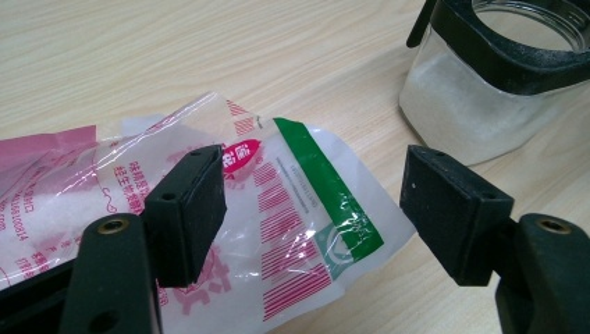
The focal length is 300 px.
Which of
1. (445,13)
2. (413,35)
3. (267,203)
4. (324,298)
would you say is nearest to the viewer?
(324,298)

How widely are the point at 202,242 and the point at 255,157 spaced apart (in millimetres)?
71

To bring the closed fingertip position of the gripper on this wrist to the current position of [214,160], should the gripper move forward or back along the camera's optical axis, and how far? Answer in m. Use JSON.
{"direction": "back", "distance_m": 0.024}

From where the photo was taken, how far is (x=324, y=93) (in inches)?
9.23

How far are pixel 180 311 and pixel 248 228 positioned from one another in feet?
0.132

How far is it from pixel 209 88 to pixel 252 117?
0.098m

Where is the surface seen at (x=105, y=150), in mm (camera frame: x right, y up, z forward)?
(-87, 8, 138)

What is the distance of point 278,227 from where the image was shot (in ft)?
0.408

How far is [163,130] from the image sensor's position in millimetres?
139

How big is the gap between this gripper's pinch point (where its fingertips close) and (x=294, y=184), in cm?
2.2

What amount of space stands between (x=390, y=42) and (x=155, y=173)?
0.758 feet

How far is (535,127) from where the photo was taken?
0.180m

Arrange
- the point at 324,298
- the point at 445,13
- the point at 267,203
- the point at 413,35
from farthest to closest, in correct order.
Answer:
the point at 413,35 → the point at 445,13 → the point at 267,203 → the point at 324,298

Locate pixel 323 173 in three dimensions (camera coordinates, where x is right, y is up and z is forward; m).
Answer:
(0.012, -0.003, 0.132)

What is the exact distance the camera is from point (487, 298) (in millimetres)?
157

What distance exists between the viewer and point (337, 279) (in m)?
0.110

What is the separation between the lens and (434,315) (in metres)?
0.152

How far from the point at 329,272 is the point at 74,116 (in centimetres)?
21.4

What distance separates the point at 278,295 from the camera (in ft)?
0.365

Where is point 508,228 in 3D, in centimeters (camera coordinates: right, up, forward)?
(4.7, -1.4, 6.6)

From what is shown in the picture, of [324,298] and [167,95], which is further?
[167,95]

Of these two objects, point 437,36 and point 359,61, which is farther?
point 359,61

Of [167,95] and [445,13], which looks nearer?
[445,13]

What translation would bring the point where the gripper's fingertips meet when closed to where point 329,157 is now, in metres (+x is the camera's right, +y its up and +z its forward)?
(0.006, 0.012, 0.023)

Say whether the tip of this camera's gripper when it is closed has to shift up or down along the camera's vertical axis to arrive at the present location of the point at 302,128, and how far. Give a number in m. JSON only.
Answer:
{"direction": "up", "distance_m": 0.027}

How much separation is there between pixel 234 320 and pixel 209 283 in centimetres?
1.8

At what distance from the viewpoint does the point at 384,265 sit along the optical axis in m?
0.166
